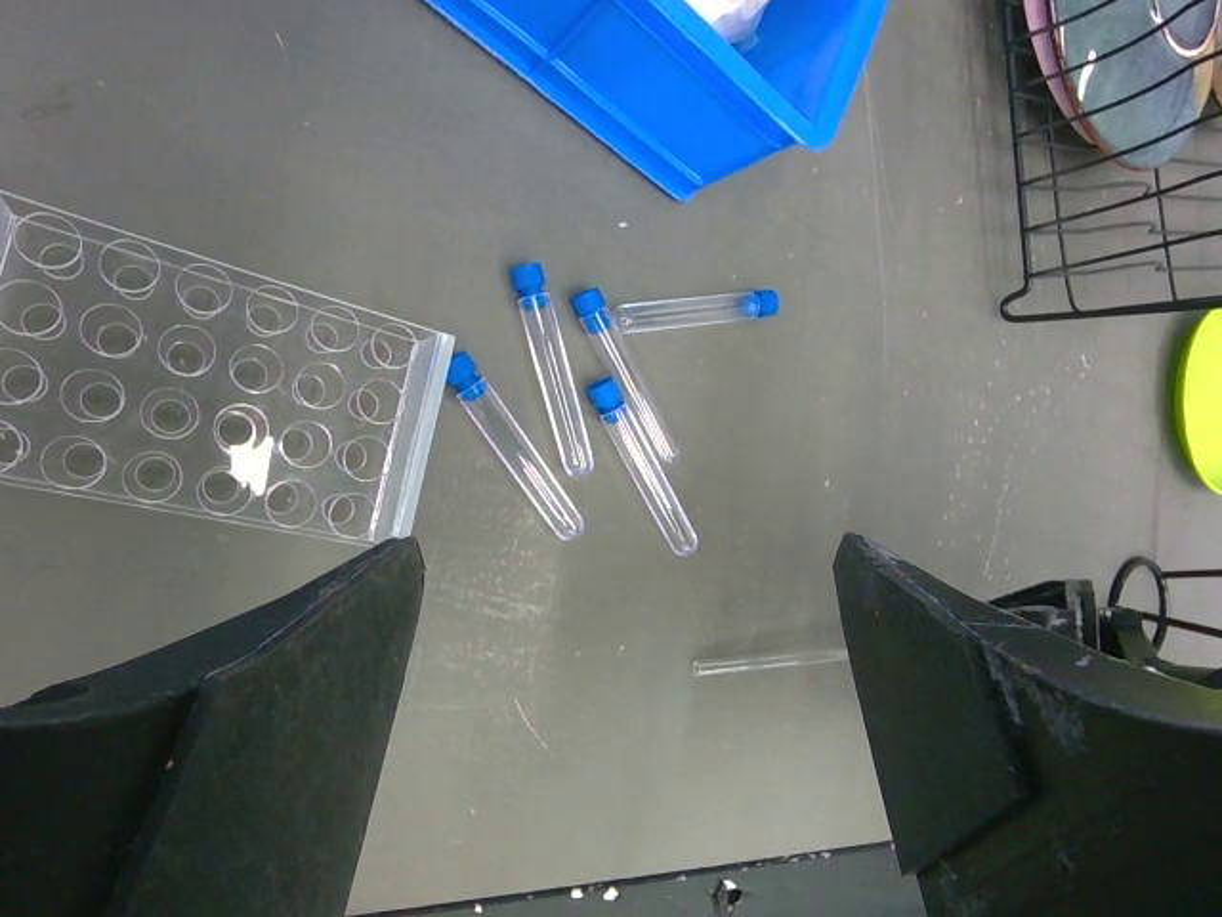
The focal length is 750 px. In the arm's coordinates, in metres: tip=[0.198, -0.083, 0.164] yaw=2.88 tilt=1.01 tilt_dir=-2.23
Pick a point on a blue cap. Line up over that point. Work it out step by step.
Blue cap: at (604, 392)
Going straight down, the gripper lands at: (418, 520)
Offset right in the picture ≈ 0.074 m
Offset up in the picture ≈ 0.051 m
Picture right, in the arm's axes = (cos(yaw), sin(yaw)) = (cos(2.88), sin(2.88)) = (-0.966, 0.259)
Picture up, in the arm's axes = (-sin(yaw), cos(yaw)) = (-0.259, -0.966)
Move = offset right × picture right + offset up × picture up = 0.074 × (-0.966, 0.259) + 0.051 × (-0.259, -0.966) = (-0.085, -0.030) m
Target = tip + move = (0.198, -0.083) + (-0.085, -0.030) = (0.113, -0.113) m
Length of the move = √((-0.085)² + (-0.030)²) = 0.090 m
Lined up to begin with (within 0.02 m)? 0.090 ≥ 0.02, so no
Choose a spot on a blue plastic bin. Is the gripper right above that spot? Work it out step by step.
Blue plastic bin: at (694, 109)
Going straight down, the gripper lands at: (418, 520)
Offset right in the picture ≈ 0.088 m
Offset up in the picture ≈ 0.154 m
Picture right, in the arm's axes = (cos(yaw), sin(yaw)) = (cos(2.88), sin(2.88)) = (-0.966, 0.259)
Picture up, in the arm's axes = (-sin(yaw), cos(yaw)) = (-0.259, -0.966)
Move = offset right × picture right + offset up × picture up = 0.088 × (-0.966, 0.259) + 0.154 × (-0.259, -0.966) = (-0.125, -0.126) m
Target = tip + move = (0.198, -0.083) + (-0.125, -0.126) = (0.073, -0.209) m
Length of the move = √((-0.125)² + (-0.126)²) = 0.177 m
Lined up (within 0.02 m)? 0.177 ≥ 0.02, so no
